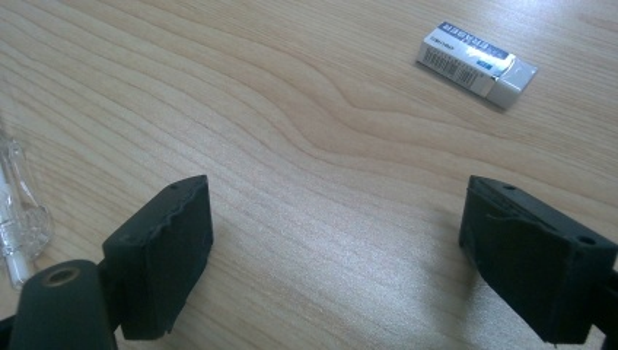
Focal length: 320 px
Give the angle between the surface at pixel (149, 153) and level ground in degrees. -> Around 0°.
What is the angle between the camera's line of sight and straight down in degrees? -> Around 28°.
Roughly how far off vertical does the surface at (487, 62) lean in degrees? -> Around 84°.
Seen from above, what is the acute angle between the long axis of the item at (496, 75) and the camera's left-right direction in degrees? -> Around 40°.
